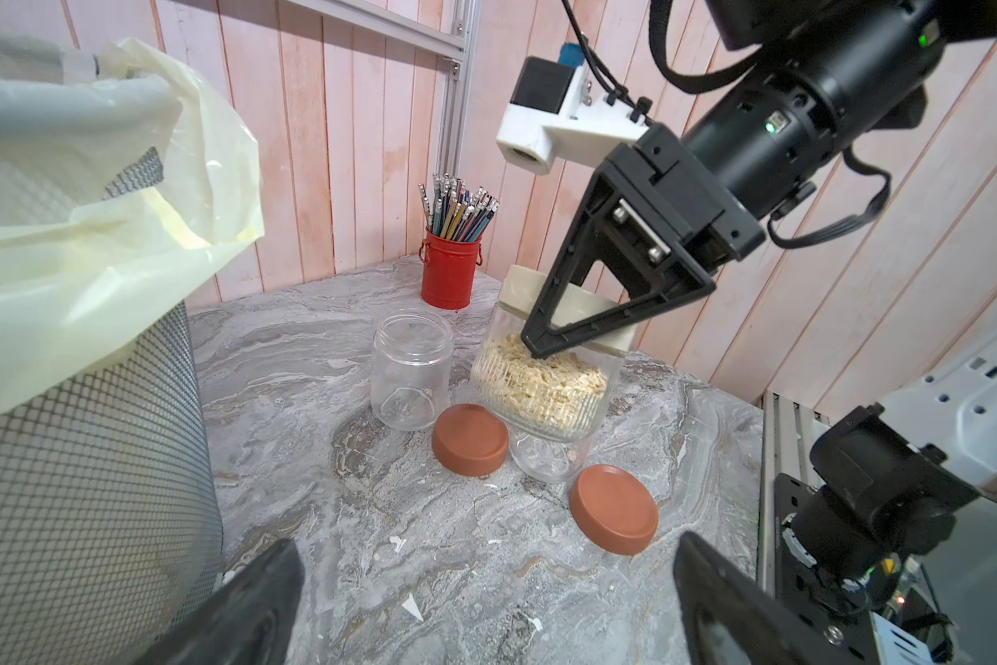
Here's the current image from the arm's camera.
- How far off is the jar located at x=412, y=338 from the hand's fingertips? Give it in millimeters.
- Approximately 289 mm.
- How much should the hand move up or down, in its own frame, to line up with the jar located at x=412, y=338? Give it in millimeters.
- Move the gripper 77 mm down.
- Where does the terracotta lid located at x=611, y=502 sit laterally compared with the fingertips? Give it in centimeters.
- Maybe 11.7 cm to the right.
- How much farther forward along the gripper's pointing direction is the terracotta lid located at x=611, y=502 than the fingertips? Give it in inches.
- Something like 7.4 in.
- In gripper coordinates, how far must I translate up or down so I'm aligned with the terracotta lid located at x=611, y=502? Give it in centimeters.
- It's 20.1 cm down.
